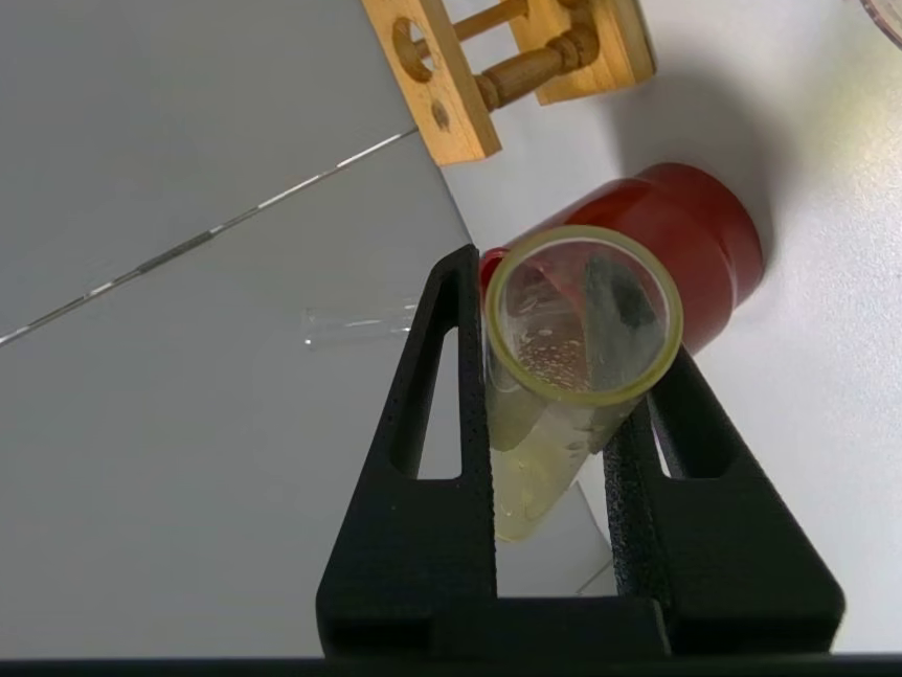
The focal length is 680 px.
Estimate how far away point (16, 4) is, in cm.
34.1
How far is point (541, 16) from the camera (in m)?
0.280
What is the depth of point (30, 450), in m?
0.376
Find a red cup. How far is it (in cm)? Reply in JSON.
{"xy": [669, 207], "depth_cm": 25.6}
